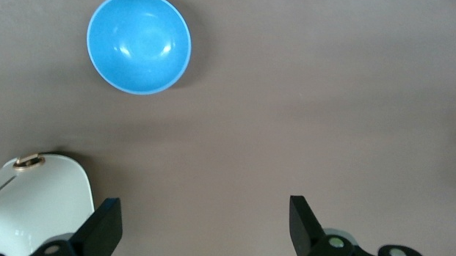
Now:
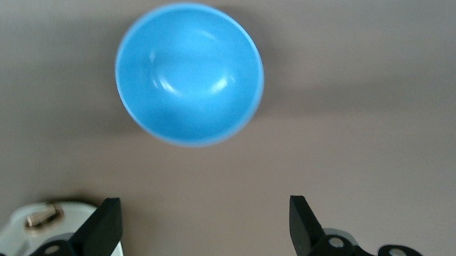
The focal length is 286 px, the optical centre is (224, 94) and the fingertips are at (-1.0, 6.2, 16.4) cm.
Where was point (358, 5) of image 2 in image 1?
out of view
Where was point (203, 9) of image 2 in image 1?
out of view
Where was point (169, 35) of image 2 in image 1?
[125, 14]
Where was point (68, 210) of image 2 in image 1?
[48, 157]
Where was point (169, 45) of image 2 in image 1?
[126, 22]
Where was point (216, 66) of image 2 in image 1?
[160, 37]
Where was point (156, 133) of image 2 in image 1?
[119, 86]
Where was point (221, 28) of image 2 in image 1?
[162, 10]
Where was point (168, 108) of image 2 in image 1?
[127, 68]
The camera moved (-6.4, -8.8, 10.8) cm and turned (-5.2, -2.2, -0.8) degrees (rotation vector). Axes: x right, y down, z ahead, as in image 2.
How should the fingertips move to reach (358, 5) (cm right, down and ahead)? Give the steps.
Match in image 1: out of view, so can't triangulate
Estimated depth: about 29.6 cm
Right of the camera: about 14.0 cm
Down from the camera: about -9.4 cm
From the fingertips = (right, down, depth) - fingertips = (14.0, -9.4, 29.6) - (-1.0, 6.2, 16.4) = (15.0, -15.6, 13.2) cm
Between the fingers? no
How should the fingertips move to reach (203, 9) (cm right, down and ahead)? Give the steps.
Match in image 1: out of view, so can't triangulate
Estimated depth: about 24.5 cm
Right of the camera = (x - centre x) * depth / focal length = (203 - 224) * 24.5 / 286 = -1.8 cm
Down from the camera = (y - centre y) * depth / focal length = (9 - 94) * 24.5 / 286 = -7.3 cm
From the fingertips = (right, down, depth) - fingertips = (-1.8, -7.3, 24.5) - (-1.0, 6.2, 16.4) = (-0.8, -13.5, 8.1) cm
Between the fingers? no
